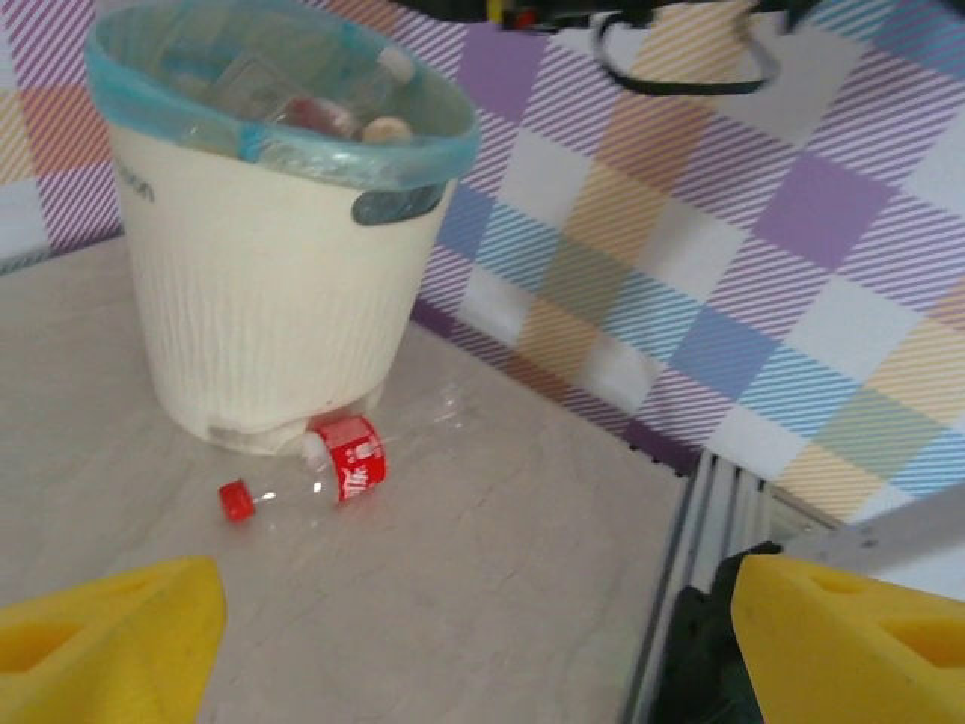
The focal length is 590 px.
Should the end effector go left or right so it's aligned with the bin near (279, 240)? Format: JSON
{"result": "left"}
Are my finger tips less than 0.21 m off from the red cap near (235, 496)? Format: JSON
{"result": false}
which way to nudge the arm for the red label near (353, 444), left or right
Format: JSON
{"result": "left"}
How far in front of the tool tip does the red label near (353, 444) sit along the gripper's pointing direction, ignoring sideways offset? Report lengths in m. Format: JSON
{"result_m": 0.343}
